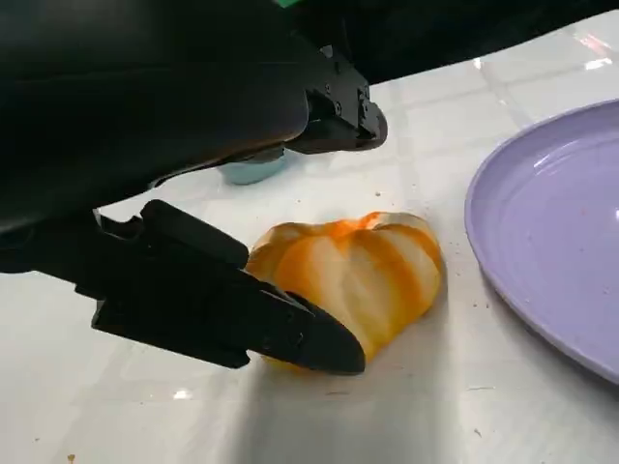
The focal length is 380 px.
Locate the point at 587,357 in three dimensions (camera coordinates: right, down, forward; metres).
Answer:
(0.091, 0.042, 0.126)

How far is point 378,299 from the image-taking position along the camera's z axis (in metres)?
0.163

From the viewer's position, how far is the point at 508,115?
307 millimetres

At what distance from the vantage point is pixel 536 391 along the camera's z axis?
146mm

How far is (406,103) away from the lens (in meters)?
0.379

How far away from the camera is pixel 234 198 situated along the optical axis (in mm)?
335

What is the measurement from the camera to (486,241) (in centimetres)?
18.7

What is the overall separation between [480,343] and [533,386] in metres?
0.026

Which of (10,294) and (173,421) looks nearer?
(173,421)

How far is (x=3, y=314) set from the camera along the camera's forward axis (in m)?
0.305

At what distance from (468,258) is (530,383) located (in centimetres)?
7.3

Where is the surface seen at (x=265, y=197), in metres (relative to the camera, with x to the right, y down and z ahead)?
(-0.041, -0.030, 0.321)

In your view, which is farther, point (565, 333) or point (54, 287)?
point (54, 287)

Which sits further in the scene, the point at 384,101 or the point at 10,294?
the point at 384,101

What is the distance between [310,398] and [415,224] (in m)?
0.096

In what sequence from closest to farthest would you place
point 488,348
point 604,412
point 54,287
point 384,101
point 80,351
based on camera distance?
point 604,412
point 488,348
point 80,351
point 54,287
point 384,101

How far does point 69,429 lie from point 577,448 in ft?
0.765

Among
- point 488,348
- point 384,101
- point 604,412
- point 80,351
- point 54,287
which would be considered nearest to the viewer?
point 604,412

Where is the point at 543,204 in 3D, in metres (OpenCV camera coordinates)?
(0.123, -0.016, 0.203)

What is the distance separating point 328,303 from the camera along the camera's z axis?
0.150 m

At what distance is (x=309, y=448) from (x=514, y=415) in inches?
3.19

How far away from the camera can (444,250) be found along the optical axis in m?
0.216

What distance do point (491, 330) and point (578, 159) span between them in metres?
0.121
